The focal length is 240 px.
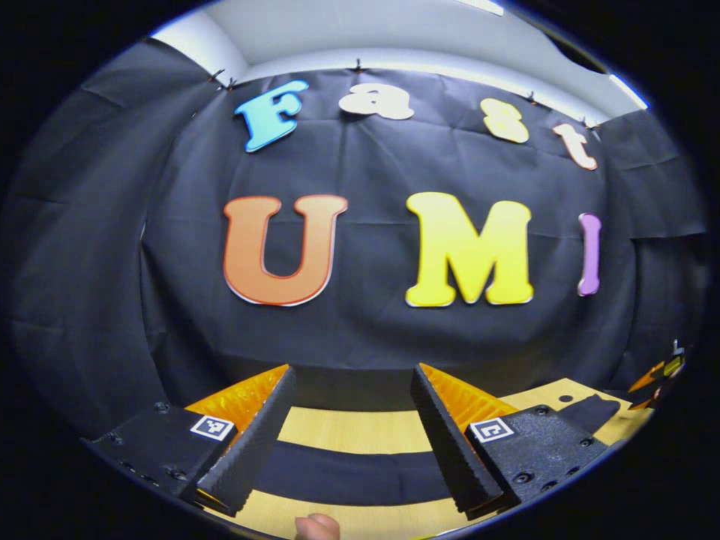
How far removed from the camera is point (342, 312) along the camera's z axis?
0.402 m

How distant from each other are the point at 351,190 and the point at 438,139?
9.17 inches

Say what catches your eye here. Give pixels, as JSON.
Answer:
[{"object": "jeans", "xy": [340, 473]}]

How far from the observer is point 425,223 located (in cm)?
40.8

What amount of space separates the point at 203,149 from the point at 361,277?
51.7 centimetres

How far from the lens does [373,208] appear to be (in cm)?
41.3

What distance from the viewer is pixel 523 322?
40.3 centimetres

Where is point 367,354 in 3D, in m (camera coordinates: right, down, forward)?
(0.013, 0.173, 0.410)

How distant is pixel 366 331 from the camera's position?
40.6 cm

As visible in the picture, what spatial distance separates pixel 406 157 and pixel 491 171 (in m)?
0.191

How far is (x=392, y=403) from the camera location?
42.4 centimetres

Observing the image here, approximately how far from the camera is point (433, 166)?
1.327 feet

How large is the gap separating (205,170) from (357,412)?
69.5cm

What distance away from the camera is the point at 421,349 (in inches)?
16.01

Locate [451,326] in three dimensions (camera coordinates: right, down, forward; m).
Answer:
(0.167, 0.116, 0.402)
